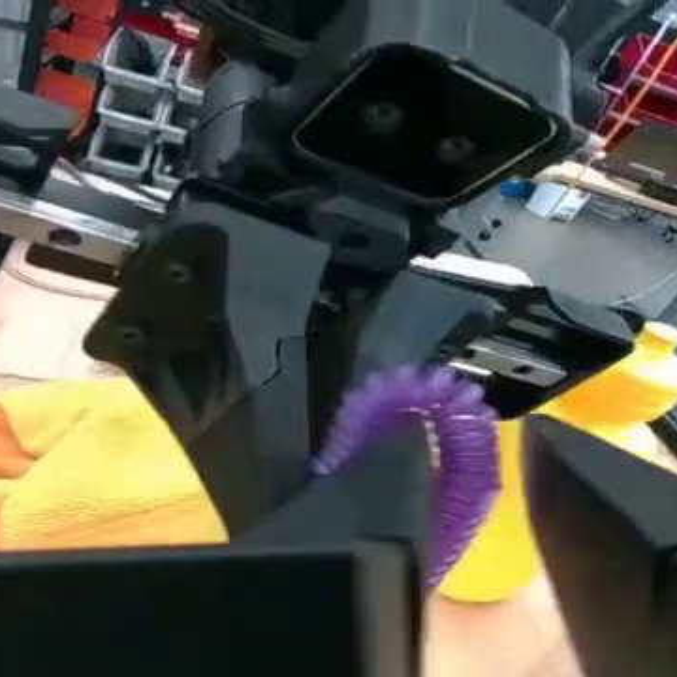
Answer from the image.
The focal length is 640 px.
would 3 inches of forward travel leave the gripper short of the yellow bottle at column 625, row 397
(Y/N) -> Y
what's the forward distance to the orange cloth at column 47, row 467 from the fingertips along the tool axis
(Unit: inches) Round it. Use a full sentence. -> Moving straight along its axis, the tool tip reaches the level of the orange cloth at column 47, row 467 after 6 inches.
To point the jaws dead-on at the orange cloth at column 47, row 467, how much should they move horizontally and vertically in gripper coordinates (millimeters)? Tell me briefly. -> You'd move 174 millimeters left and 99 millimeters down.
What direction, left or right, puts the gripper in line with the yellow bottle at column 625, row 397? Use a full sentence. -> The yellow bottle at column 625, row 397 is positioned to the gripper's right.
